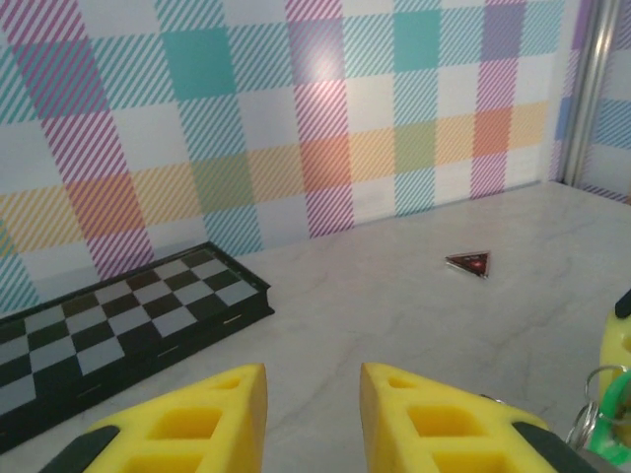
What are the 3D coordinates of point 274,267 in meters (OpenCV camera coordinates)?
(-0.055, 0.046, 0.604)

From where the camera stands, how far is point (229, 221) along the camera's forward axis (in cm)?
63.9

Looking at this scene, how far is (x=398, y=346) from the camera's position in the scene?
427 mm

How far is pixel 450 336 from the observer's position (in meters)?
0.43

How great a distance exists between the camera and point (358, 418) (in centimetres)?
35.0

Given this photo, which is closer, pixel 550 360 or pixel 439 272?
pixel 550 360

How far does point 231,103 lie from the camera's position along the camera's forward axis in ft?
1.89

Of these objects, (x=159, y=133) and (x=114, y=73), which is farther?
(x=159, y=133)

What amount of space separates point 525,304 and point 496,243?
15.9cm

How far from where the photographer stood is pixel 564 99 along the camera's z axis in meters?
0.78

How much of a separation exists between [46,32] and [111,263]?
1.055 ft

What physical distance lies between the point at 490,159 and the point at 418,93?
0.22m

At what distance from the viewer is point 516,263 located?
21.72 inches

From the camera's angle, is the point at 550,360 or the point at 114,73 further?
the point at 114,73

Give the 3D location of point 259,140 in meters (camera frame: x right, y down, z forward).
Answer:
(-0.079, -0.153, 0.609)

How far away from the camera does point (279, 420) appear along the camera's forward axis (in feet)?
1.17

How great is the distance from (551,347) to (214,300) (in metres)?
0.38

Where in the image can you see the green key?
[618,415]
